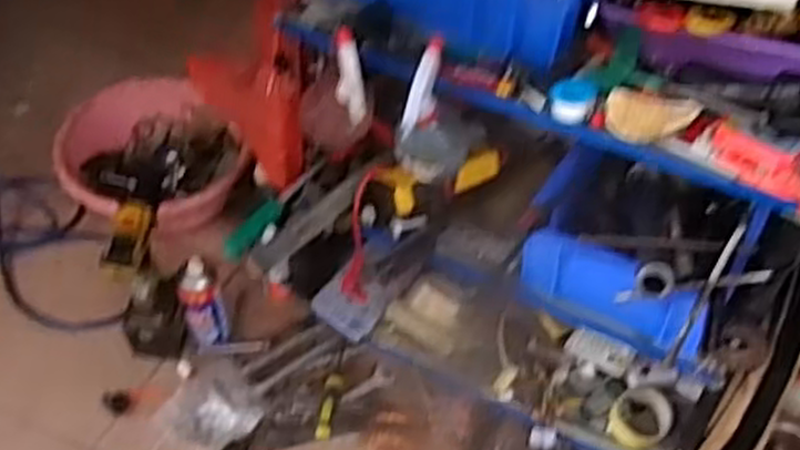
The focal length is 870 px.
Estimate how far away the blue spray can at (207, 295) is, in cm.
138.5
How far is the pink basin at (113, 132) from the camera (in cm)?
160.5
